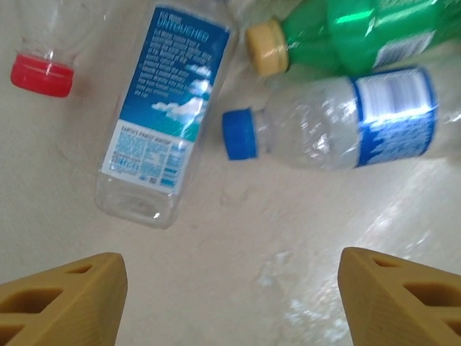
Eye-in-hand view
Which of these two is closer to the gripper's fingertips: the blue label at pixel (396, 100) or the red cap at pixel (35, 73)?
the blue label
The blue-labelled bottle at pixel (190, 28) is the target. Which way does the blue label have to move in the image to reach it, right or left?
left
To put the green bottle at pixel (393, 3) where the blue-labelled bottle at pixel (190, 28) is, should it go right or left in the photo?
left
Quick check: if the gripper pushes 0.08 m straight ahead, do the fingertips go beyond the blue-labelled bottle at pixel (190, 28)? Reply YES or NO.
NO
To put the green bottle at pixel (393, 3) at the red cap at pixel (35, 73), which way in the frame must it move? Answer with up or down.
down
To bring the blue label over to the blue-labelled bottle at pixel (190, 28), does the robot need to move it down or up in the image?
up
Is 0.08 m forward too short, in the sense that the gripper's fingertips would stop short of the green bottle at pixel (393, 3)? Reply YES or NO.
YES
